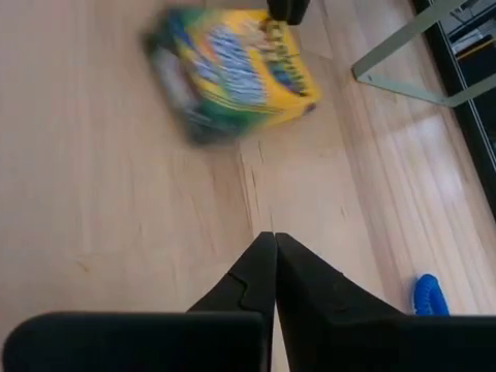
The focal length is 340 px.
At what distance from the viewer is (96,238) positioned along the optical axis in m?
0.144

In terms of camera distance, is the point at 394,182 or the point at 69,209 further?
the point at 394,182

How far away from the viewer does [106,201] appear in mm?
152

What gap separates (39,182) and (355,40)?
329mm

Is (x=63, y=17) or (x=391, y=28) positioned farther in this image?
(x=391, y=28)

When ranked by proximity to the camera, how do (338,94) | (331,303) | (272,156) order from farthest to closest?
(338,94) → (272,156) → (331,303)

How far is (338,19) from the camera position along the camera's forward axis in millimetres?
344

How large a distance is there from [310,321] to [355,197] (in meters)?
0.211

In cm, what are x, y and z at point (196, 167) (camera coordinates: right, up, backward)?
(-2.9, 1.1, -18.6)

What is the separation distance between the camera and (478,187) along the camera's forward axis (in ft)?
1.405

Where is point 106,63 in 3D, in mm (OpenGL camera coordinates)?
(-74, 64, -174)

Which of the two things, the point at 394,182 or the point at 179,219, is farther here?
the point at 394,182

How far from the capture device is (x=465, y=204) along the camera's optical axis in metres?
0.386

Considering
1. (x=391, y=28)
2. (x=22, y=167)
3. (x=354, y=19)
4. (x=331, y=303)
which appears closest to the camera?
(x=331, y=303)

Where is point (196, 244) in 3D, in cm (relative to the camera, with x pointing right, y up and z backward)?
(-2.6, -3.0, -17.1)

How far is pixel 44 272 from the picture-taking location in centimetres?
12.9

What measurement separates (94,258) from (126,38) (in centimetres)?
12.1

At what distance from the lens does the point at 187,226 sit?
17.1cm

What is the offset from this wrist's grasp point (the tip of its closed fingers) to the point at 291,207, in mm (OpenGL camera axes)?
(18, 6, -110)

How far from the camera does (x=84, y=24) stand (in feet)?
0.569

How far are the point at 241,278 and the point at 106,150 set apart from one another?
11.6cm

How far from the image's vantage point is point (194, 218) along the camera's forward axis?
17.5cm

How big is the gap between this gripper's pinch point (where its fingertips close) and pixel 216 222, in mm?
78

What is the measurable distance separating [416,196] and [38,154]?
31.3 centimetres

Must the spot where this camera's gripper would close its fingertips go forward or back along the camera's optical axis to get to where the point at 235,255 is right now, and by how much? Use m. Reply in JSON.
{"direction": "forward", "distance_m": 0.073}

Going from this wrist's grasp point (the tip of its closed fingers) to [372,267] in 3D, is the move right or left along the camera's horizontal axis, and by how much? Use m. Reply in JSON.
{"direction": "right", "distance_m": 0.083}

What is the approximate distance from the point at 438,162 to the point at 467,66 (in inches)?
87.04
